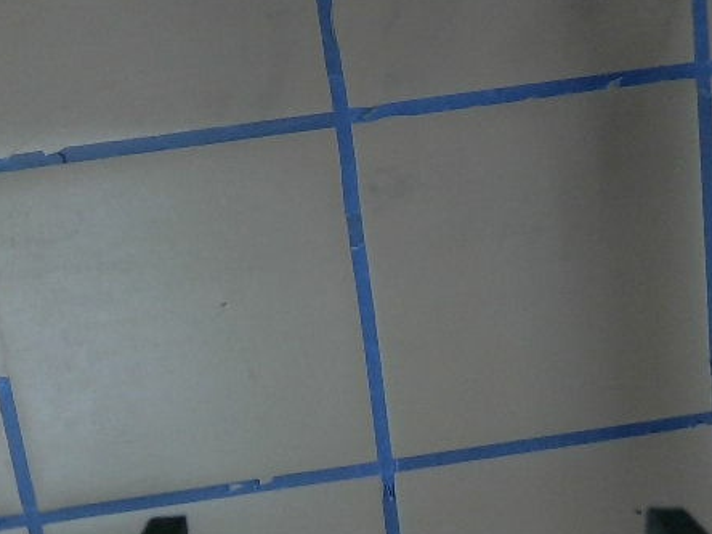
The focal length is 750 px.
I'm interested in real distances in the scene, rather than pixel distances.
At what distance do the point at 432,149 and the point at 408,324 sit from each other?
118 millimetres

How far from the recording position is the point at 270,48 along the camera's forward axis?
47.0 cm

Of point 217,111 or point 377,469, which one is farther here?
point 377,469

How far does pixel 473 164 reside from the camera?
0.489 meters

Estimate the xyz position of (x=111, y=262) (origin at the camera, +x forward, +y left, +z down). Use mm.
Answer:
(488, 160, -3)

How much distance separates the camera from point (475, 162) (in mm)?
489

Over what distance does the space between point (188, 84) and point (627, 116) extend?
0.285 meters

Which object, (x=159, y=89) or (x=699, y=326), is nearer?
(x=159, y=89)

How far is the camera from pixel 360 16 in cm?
46.9

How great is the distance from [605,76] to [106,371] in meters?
0.382

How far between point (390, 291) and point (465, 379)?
0.082m

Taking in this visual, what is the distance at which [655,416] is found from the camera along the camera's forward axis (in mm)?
525

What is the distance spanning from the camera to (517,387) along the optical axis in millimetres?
516

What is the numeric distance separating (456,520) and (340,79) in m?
0.315

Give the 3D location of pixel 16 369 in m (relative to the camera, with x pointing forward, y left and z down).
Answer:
(0.496, 0.225, 0.068)

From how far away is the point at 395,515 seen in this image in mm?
528

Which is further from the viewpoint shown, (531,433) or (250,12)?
(531,433)

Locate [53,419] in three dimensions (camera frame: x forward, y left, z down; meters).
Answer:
(0.503, 0.204, 0.103)

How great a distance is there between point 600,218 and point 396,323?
0.502 ft

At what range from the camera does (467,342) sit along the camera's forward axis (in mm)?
509

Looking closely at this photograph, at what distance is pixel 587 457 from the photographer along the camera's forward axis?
52.8 centimetres
